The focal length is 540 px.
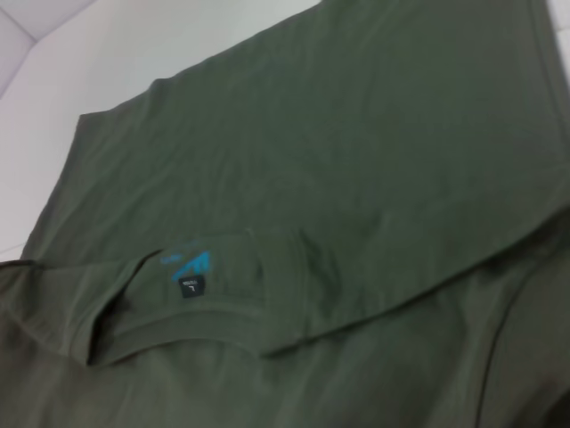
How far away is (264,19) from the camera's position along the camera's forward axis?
0.56 m

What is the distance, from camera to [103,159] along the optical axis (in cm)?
58.7

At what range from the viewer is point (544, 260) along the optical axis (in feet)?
0.78

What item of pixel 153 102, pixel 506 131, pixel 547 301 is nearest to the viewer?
pixel 547 301

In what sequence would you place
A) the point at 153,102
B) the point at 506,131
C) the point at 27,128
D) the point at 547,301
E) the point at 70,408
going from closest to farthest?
the point at 547,301 → the point at 506,131 → the point at 70,408 → the point at 153,102 → the point at 27,128

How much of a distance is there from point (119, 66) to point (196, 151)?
33.1 cm

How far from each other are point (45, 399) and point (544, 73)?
390 millimetres

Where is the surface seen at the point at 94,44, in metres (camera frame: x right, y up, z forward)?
(-0.312, 0.276, 0.871)

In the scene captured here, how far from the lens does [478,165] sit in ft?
0.95

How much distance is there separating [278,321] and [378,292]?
0.06 meters

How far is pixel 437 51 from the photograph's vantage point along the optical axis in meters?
0.36

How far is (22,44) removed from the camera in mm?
1086

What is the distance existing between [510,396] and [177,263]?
249 mm

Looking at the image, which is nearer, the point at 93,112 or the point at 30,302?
the point at 30,302

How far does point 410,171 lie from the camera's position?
316mm

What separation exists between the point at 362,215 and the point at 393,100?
9.4 centimetres

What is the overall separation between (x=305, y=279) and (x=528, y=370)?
0.428ft

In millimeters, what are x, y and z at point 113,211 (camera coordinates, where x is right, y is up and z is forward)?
(-164, 5, 502)

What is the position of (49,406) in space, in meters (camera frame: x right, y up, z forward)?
(-0.169, -0.133, 0.382)

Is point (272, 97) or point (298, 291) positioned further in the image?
point (272, 97)

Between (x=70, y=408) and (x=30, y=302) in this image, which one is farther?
(x=30, y=302)

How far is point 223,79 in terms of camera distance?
1.750 ft

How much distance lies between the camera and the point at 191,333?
0.34 meters
